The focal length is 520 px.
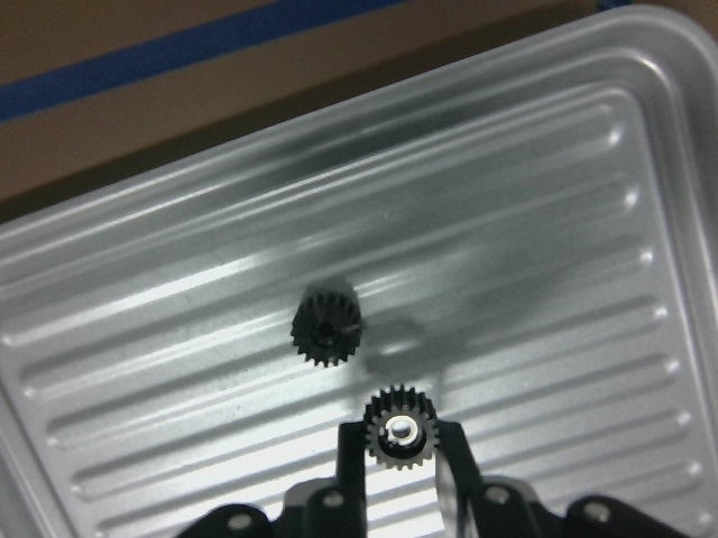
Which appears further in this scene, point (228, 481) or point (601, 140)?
point (228, 481)

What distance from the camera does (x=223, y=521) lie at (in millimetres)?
104

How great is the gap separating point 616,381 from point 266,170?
0.426ft

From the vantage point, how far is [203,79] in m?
0.16

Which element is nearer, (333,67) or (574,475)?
(333,67)

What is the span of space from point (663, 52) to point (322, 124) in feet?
0.32

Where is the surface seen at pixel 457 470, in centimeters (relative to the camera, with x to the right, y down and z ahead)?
(2.3, 4.9, 12.8)

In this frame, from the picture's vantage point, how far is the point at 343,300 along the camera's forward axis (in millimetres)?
160

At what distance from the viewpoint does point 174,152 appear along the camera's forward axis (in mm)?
160

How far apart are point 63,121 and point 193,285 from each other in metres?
0.06

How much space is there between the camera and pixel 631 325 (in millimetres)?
165

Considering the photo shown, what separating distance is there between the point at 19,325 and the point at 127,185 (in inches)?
2.48

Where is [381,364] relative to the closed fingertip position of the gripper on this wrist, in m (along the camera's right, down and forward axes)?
(-0.005, -0.027, 0.009)

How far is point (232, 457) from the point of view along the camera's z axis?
17.5 cm

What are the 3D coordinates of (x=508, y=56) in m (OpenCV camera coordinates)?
(0.041, -0.060, 0.146)

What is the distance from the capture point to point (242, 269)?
16.4 cm

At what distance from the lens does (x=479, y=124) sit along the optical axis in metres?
0.15

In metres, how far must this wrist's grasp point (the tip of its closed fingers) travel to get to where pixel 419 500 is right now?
0.03

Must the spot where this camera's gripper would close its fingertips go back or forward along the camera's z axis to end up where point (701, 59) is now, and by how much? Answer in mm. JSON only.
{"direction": "back", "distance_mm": 19}

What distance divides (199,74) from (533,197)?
10.7 centimetres

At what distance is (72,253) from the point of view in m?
0.16

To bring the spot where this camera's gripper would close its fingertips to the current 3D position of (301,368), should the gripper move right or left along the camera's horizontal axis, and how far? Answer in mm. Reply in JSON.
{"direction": "left", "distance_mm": 31}

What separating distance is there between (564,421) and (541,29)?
0.12 metres

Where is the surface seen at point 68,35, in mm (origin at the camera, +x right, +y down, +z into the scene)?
(-87, -70, 154)
